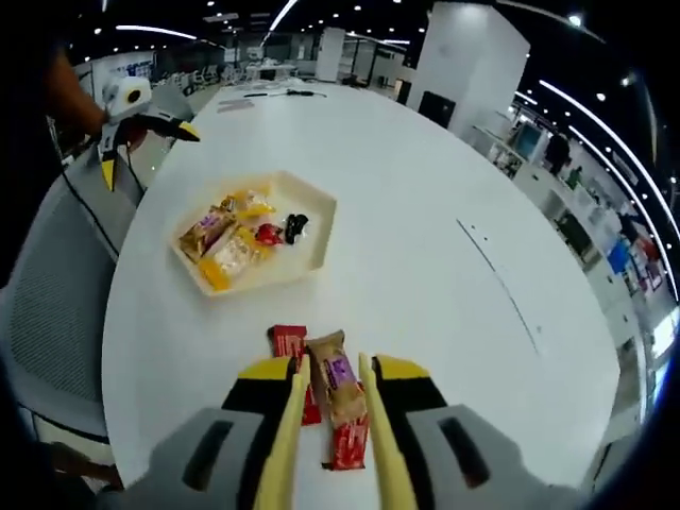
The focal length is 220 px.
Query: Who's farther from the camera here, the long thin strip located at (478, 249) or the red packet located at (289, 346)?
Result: the long thin strip
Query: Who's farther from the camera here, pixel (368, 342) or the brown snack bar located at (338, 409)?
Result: pixel (368, 342)
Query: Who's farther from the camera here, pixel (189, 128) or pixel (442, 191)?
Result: pixel (442, 191)
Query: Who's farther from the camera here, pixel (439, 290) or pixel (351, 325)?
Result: pixel (439, 290)
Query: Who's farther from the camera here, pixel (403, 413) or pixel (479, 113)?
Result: pixel (479, 113)
